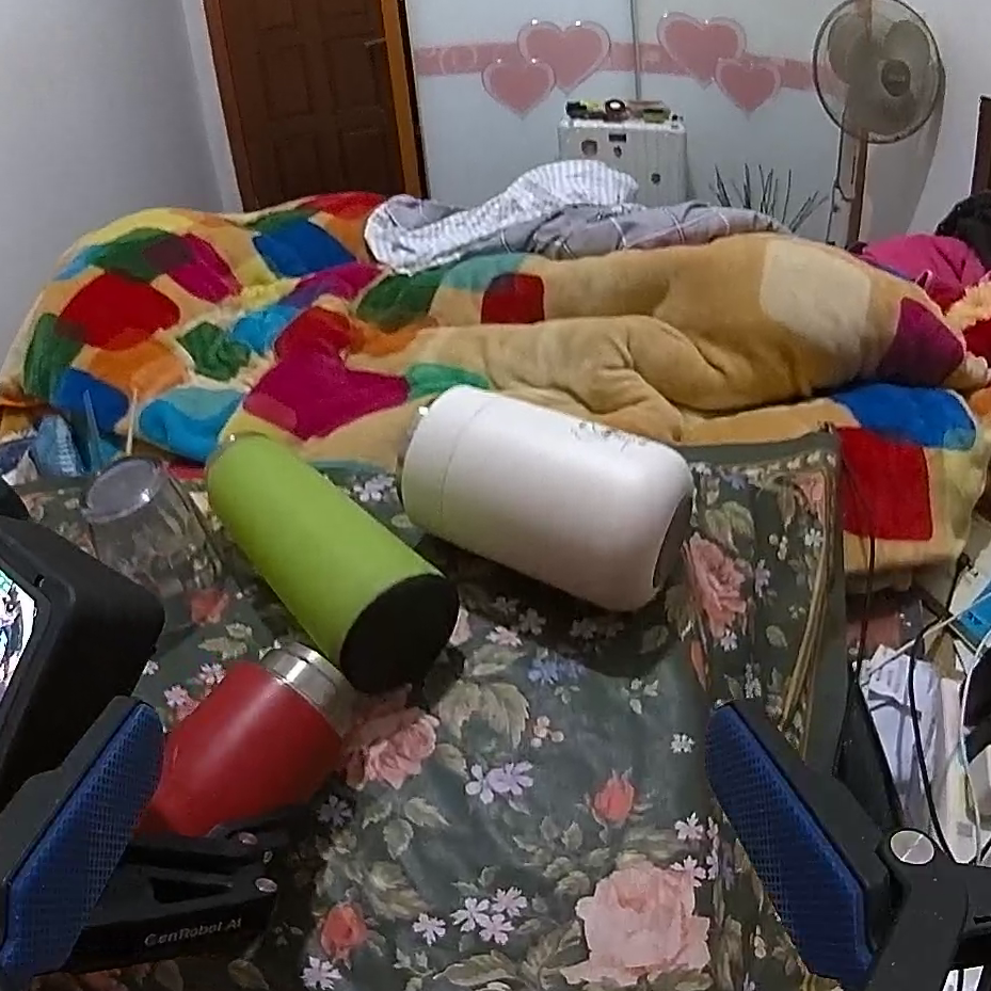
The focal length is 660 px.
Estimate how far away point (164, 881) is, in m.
0.16
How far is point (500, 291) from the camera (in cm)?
78.7
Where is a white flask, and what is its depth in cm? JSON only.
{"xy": [545, 491], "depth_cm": 29.8}
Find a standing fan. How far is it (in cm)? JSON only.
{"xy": [874, 75], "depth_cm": 106.5}
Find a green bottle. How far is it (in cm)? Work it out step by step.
Position in the image: (330, 555)
Opposite edges: (285, 608), (369, 511)
Apparent size = √((369 - 285)² + (608 - 511)²) = 128 px
True size ≈ 6.3 cm
Distance = focal length × true size / apparent size = 660 × 6.3 / 128 = 32.5 cm
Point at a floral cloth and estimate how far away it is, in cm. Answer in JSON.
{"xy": [556, 832], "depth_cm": 25.1}
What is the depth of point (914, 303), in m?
0.54
